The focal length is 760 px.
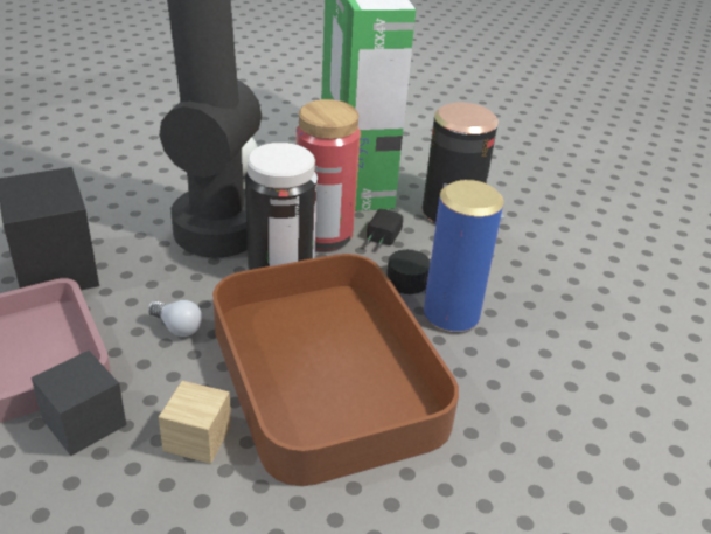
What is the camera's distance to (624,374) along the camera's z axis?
665mm

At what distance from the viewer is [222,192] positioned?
0.738 m

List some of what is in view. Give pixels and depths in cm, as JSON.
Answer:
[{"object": "can", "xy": [461, 255], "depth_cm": 63.9}, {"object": "box", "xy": [370, 76], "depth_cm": 75.4}, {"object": "cap", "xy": [409, 271], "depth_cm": 72.5}, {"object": "block", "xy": [79, 402], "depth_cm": 54.2}]

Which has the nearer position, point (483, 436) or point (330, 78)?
point (483, 436)

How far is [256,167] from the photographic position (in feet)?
2.155

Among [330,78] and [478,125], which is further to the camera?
[330,78]

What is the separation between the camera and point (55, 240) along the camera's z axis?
67.0 centimetres

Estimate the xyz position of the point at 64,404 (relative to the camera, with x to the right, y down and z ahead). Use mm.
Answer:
(-206, 98, 540)

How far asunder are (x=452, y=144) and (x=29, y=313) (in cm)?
43.2

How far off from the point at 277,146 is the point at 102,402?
0.272 metres

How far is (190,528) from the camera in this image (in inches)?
20.43

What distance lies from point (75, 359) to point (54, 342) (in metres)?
0.087

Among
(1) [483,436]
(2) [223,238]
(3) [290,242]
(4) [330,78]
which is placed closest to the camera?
(1) [483,436]

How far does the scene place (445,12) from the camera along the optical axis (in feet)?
4.628

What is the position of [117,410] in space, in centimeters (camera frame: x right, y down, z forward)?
(-17.9, 10.8, 57.2)

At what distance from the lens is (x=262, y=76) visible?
1.128m

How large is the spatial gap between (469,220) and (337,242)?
194mm

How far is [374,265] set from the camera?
0.705 m
